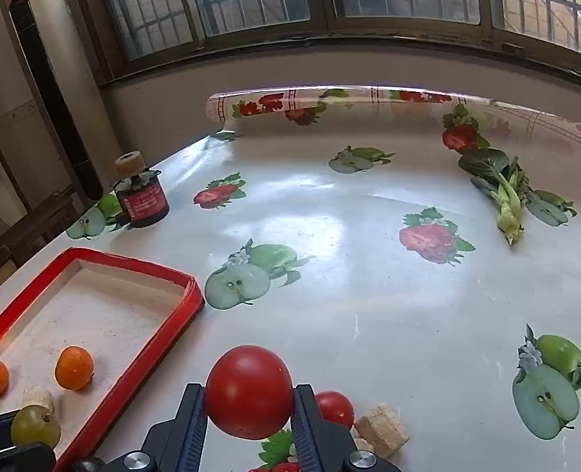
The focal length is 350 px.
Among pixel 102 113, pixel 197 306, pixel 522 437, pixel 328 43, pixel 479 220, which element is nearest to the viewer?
pixel 522 437

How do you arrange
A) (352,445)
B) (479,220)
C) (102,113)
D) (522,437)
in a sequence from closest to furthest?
(352,445) < (522,437) < (479,220) < (102,113)

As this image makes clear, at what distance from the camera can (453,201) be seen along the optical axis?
37.2cm

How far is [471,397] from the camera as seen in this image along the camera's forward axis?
18.7 centimetres

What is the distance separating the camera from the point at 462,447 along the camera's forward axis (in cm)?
16.1

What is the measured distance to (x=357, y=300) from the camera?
0.267 metres

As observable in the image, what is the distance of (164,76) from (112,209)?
4.810ft

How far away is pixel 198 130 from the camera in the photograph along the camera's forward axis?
68.24 inches

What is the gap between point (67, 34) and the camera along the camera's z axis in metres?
1.379

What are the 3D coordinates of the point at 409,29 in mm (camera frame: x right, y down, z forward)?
(461, -791, 1097)

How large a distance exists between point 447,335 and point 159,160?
2.054 meters

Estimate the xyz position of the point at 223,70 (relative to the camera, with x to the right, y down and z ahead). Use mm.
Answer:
(-276, -769, 1451)

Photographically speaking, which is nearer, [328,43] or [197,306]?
[197,306]

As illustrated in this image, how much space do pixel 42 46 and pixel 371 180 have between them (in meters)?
1.853

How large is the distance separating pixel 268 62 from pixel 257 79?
99mm

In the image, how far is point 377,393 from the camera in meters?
0.200

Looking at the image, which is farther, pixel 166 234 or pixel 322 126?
pixel 322 126

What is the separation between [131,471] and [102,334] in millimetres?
245

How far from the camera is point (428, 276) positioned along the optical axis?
0.915 ft

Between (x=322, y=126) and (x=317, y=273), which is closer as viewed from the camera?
(x=317, y=273)

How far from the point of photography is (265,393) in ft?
0.333

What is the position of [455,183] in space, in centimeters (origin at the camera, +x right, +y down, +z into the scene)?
(20.7, -7.3, 40.5)

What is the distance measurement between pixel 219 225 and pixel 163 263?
0.253 feet
